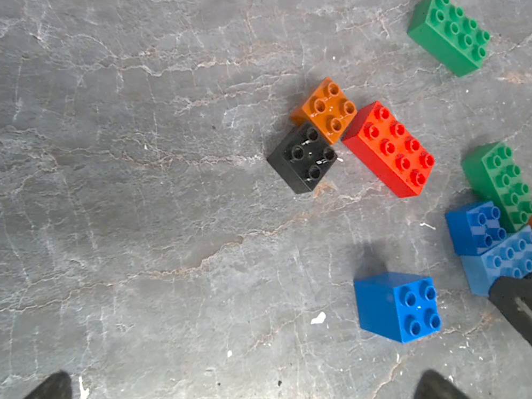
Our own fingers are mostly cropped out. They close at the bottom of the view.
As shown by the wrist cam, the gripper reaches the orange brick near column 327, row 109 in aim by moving up.
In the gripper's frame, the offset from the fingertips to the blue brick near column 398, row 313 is 3.8 inches to the right, 2.9 inches down and 3.9 inches forward.
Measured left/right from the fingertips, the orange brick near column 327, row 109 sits 2.3 inches to the right.
